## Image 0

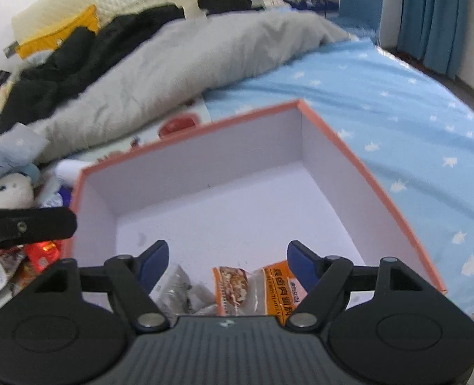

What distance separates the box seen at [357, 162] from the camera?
24.8 cm

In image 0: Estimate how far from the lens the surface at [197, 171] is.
38.1 cm

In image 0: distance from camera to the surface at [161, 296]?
26.5 cm

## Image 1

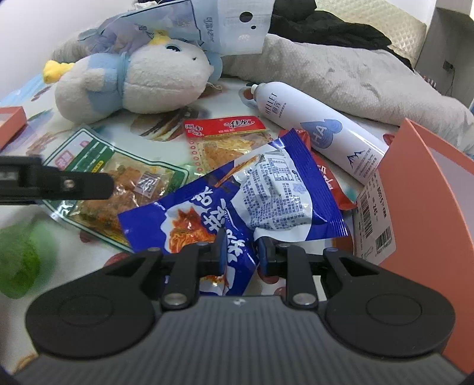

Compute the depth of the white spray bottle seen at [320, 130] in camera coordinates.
24.8 cm

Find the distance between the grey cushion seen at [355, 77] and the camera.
38.2 cm

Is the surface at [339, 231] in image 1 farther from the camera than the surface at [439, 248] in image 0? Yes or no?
no

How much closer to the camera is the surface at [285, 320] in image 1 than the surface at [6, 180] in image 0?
33.5 cm

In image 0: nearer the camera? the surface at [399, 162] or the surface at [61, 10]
the surface at [399, 162]

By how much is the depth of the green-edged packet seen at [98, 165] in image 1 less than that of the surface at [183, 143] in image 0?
14.2 cm

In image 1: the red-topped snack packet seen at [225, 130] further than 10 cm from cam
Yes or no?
yes

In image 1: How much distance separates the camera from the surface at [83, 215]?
16.5 cm

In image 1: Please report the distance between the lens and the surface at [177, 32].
24.5 cm

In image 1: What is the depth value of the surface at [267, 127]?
29.9 cm

